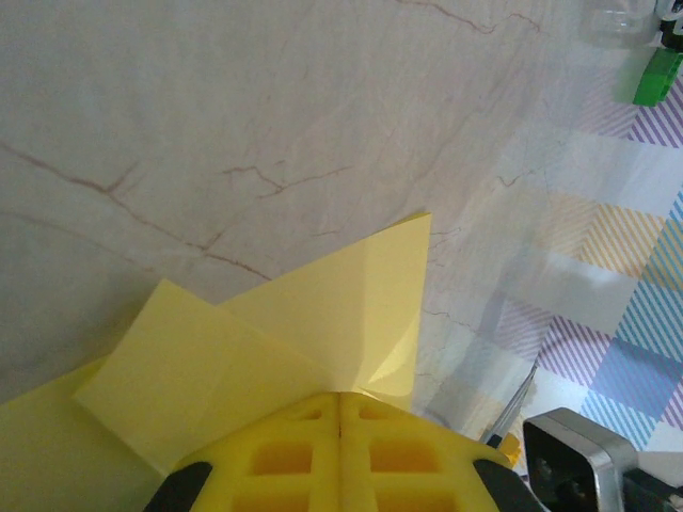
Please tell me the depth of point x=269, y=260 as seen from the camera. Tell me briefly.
Point x=269, y=260 has a depth from the camera of 6.5 cm.
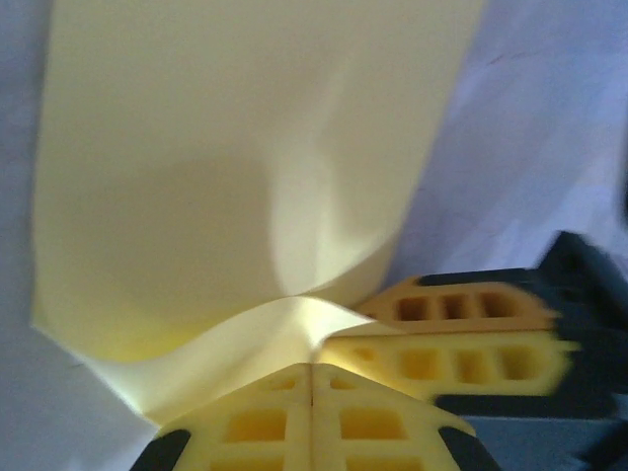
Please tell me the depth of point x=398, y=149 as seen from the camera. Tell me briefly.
Point x=398, y=149 has a depth from the camera of 12.2 cm.
